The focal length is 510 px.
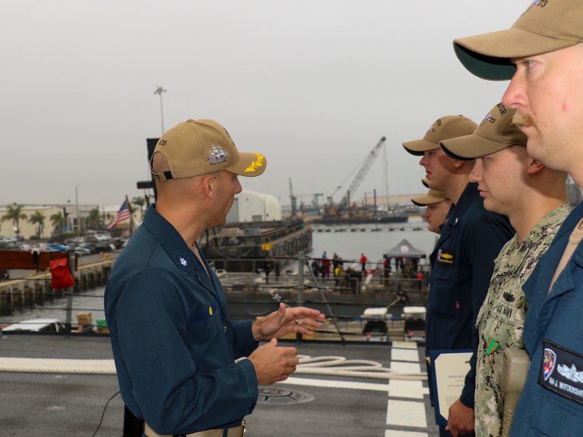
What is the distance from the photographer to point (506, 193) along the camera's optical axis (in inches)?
77.5

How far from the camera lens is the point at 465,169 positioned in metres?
2.98

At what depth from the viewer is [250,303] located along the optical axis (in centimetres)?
1932

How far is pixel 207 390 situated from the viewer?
168 centimetres

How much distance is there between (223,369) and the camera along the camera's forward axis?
1785 millimetres

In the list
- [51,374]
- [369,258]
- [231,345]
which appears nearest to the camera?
[231,345]

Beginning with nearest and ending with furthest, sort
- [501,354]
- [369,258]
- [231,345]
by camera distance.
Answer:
[501,354], [231,345], [369,258]

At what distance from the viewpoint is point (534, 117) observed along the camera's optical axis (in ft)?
3.33

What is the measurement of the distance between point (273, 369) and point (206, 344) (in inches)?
10.2

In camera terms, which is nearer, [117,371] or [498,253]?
[117,371]

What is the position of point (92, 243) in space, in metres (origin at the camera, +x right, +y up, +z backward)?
(-24.84, -3.13, -64.20)

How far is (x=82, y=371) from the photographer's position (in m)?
4.48

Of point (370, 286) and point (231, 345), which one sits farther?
point (370, 286)

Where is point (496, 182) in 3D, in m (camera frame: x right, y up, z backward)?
(0.80, 0.14, -2.00)

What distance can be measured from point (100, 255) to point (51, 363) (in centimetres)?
5143

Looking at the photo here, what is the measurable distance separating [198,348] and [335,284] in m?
23.2

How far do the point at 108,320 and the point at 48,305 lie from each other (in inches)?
1624

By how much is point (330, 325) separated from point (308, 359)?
1208 centimetres

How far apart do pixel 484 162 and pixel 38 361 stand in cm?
458

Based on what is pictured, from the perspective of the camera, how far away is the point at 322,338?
14380 mm

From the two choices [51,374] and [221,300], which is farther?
[51,374]

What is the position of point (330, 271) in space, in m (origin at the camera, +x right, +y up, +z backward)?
(3.00, -4.07, -39.59)

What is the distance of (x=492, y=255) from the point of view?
242 centimetres
